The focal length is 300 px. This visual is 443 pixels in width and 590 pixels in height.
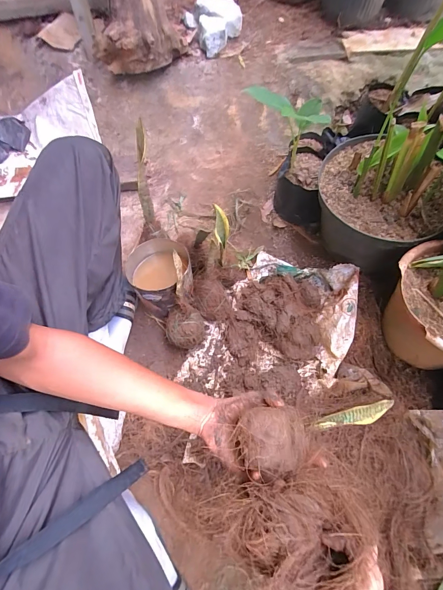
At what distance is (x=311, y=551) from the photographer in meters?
0.300

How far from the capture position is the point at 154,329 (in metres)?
0.802

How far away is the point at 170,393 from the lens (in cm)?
42.7

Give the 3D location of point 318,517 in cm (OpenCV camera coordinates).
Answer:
(9.8, 22.3, 30.4)

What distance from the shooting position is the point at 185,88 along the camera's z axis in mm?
1087

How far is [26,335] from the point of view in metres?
0.333

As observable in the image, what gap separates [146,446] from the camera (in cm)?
63.7

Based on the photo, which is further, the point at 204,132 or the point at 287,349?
the point at 204,132

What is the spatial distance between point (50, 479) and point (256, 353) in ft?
1.565

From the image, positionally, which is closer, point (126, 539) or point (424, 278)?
point (126, 539)

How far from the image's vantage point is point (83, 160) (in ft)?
1.669

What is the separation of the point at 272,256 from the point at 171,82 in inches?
29.51

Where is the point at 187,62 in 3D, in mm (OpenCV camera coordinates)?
(-123, -857, 1110)

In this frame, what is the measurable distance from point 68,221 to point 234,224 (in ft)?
1.753

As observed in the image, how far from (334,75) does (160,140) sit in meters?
0.646

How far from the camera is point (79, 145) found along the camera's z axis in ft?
1.666

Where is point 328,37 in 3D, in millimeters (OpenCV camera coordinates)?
(383, -915, 1063)

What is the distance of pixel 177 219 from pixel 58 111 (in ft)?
2.109

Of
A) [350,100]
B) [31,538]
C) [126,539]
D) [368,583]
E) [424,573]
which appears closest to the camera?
[368,583]

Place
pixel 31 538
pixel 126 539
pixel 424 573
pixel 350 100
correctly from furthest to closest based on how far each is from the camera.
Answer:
pixel 350 100, pixel 424 573, pixel 126 539, pixel 31 538

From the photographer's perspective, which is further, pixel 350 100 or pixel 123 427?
pixel 350 100

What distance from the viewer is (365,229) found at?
672 mm

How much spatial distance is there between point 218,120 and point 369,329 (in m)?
0.897
